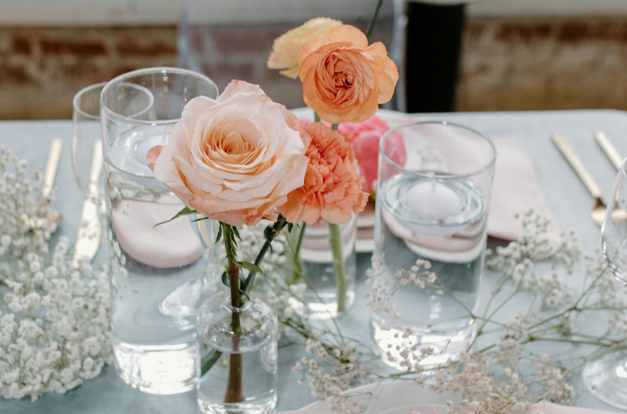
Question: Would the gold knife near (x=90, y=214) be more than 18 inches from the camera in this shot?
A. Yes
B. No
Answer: A. Yes

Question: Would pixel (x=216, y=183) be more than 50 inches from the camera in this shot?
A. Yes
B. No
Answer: B. No

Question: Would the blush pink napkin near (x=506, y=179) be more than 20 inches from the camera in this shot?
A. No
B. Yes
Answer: B. Yes

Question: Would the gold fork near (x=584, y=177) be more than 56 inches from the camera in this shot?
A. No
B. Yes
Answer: A. No

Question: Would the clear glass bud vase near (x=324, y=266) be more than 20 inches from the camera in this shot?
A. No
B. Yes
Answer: B. Yes

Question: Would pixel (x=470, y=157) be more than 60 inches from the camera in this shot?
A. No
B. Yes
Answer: A. No

